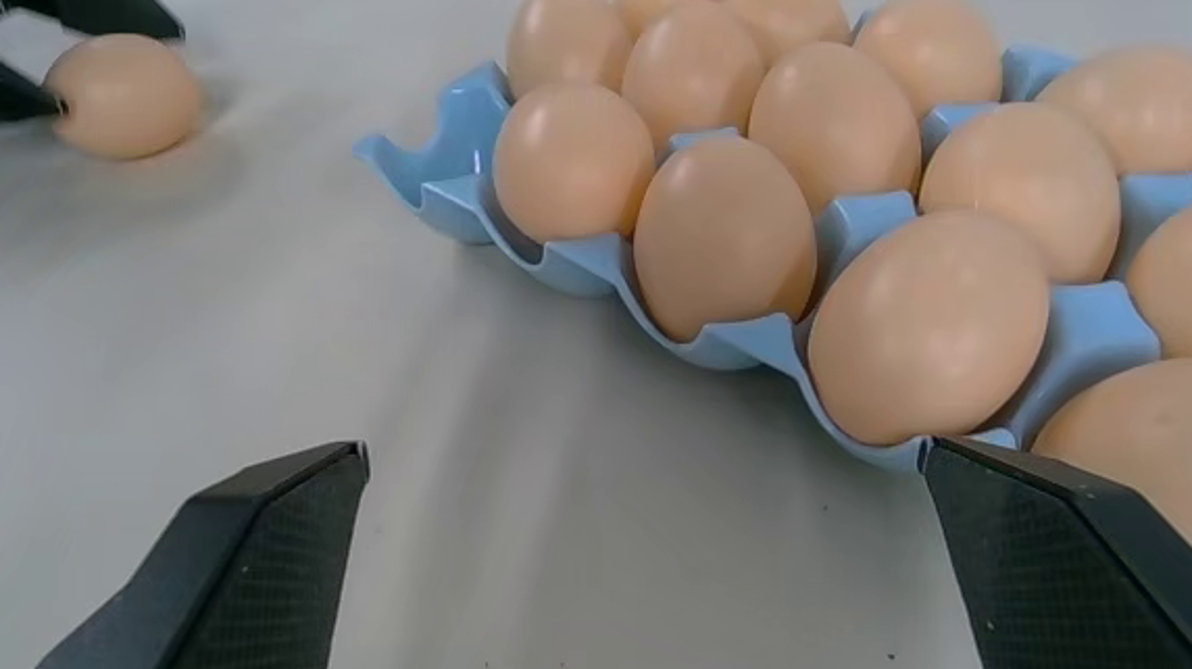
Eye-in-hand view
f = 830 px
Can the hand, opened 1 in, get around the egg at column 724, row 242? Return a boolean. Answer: False
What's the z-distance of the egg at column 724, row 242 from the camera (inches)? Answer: 6.7
